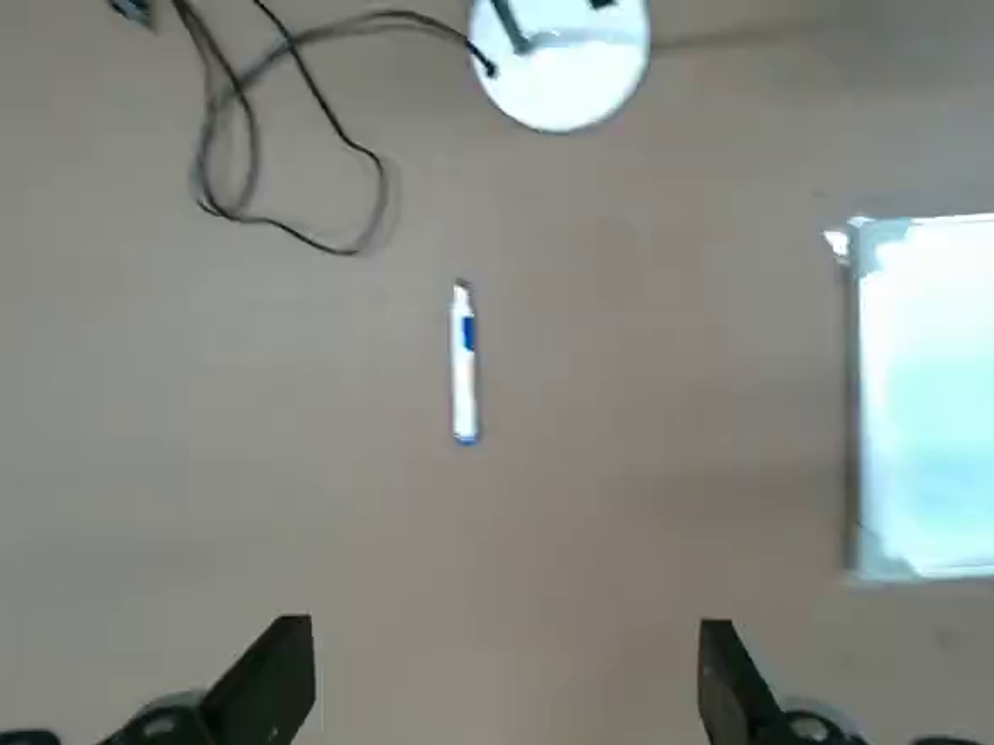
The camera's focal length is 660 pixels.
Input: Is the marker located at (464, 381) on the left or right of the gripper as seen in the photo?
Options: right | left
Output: left
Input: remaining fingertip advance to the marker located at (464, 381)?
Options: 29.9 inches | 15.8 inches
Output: 15.8 inches
